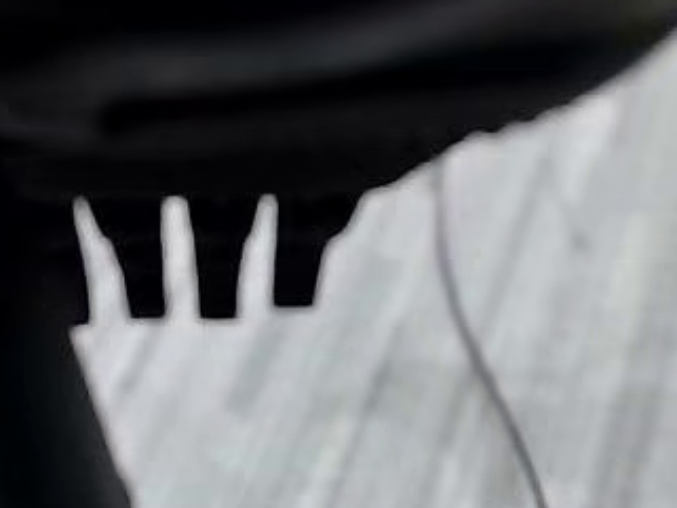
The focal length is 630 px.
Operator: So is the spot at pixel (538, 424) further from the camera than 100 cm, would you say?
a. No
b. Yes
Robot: a.
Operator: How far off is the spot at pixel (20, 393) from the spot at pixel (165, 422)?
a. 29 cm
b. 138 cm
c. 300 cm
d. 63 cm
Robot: d.
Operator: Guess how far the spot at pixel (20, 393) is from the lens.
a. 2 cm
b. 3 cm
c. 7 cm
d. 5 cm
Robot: c.
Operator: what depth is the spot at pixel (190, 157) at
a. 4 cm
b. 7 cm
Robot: b.
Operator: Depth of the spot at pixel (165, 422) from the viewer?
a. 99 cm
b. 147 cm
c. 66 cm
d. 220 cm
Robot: c.
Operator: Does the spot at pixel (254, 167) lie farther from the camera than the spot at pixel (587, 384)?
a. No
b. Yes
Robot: a.
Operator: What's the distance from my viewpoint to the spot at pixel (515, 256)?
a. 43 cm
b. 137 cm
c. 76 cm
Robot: c.
